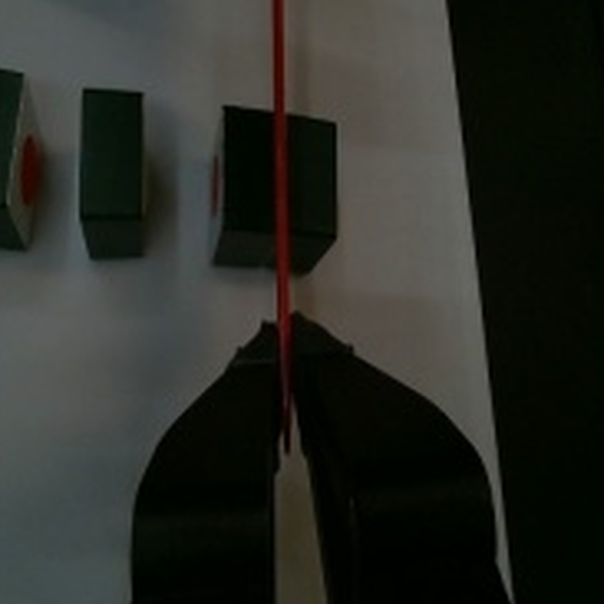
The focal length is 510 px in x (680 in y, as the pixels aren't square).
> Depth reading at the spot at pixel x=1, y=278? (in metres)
0.161
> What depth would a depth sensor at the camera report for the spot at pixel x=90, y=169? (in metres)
0.144
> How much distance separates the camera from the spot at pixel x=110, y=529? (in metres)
0.159
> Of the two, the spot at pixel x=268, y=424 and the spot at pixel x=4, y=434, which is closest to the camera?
spot at pixel x=268, y=424
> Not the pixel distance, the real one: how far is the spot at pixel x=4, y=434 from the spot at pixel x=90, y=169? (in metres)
0.068
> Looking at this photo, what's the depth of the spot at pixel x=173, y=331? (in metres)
0.174
